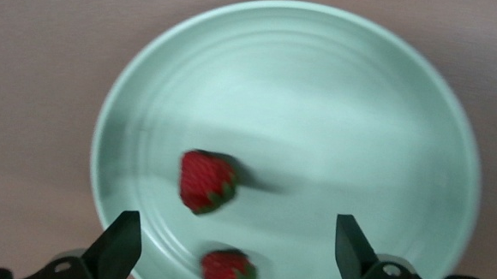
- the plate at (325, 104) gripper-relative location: right by 0.046m, up by 0.062m, forward by 0.022m
